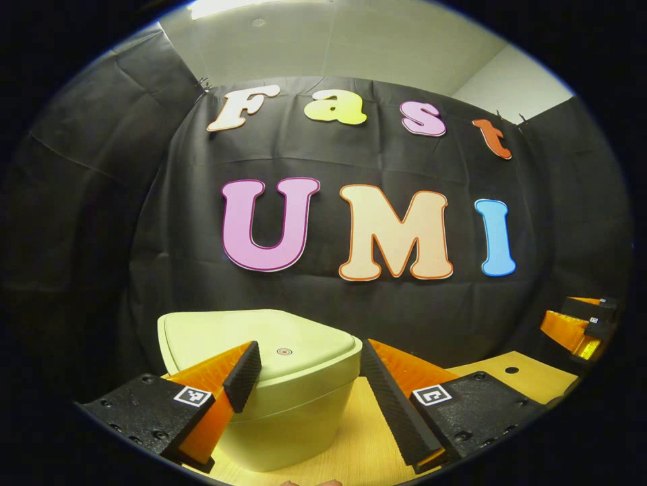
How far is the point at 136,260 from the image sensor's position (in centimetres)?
51.9

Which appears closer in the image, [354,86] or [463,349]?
[463,349]

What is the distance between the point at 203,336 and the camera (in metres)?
0.18

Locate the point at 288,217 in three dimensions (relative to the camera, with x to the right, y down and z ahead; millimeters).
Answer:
(-96, -78, 571)

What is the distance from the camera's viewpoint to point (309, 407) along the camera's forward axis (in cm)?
15.5

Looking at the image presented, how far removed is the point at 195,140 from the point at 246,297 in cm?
64.6

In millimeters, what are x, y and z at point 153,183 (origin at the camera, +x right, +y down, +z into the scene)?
(-597, -245, 550)

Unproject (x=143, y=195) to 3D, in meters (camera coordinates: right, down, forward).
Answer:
(-0.616, -0.192, 0.526)

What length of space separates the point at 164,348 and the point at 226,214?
50.4 cm

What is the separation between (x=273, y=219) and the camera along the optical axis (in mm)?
573

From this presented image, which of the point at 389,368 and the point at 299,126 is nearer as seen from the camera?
the point at 389,368

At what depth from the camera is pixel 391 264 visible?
1.837 feet

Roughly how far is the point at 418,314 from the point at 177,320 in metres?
0.57

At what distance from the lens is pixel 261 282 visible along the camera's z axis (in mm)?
557

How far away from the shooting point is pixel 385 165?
24.11 inches

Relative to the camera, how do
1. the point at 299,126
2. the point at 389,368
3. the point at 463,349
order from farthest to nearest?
the point at 299,126, the point at 463,349, the point at 389,368

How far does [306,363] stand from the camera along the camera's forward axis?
162 millimetres

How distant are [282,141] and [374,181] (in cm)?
32.4

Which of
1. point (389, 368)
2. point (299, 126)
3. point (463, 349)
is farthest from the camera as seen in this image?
point (299, 126)

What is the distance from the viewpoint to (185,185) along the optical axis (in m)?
0.57

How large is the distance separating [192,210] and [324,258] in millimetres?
435

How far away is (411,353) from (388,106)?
3.207 feet

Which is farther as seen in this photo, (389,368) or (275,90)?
(275,90)
